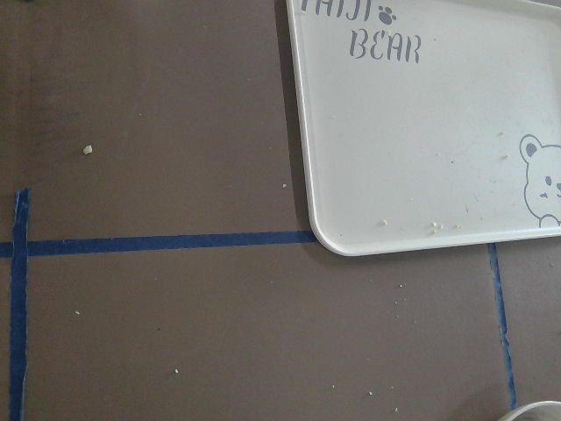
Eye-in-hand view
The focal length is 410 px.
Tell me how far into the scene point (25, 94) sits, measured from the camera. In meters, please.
0.276
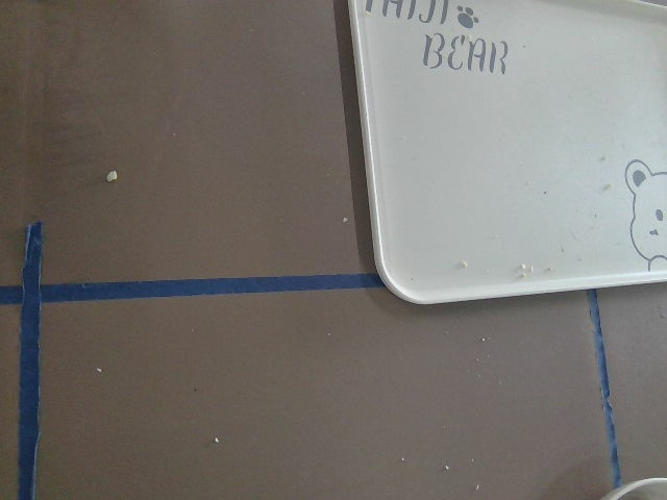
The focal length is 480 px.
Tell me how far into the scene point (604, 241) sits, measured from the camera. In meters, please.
0.408
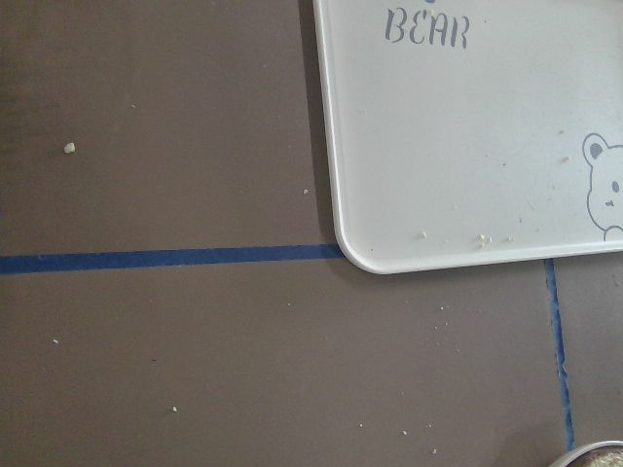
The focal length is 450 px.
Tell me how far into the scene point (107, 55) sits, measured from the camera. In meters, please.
0.278
